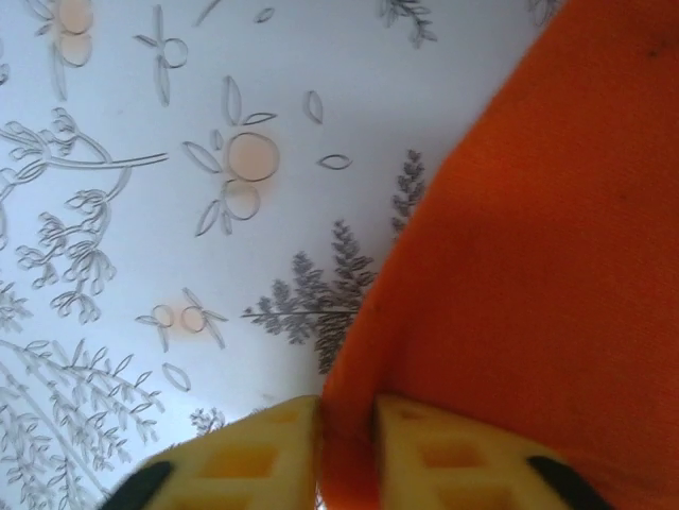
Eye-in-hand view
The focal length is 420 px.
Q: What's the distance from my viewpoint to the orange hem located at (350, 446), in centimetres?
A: The depth is 8.8 cm.
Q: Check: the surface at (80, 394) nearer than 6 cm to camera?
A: no
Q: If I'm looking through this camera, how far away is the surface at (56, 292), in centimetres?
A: The depth is 11.5 cm.
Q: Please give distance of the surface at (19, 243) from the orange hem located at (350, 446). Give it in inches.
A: They're about 4.2 in apart.
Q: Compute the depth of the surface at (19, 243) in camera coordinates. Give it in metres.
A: About 0.116 m from the camera.
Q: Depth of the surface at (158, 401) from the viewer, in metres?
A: It's about 0.112 m away.
